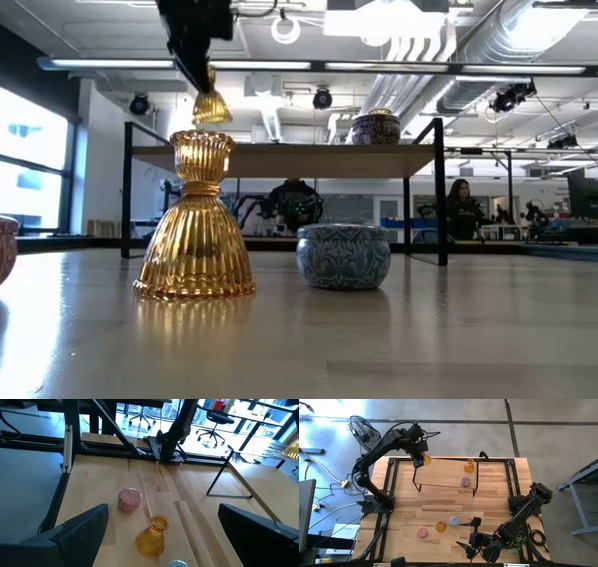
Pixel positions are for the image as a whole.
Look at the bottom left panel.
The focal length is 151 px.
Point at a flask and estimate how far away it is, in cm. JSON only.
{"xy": [152, 536], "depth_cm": 32.4}
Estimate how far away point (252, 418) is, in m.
2.512
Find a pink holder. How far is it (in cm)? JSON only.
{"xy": [129, 499], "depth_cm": 39.8}
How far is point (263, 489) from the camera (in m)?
0.379
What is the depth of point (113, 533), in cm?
35.9
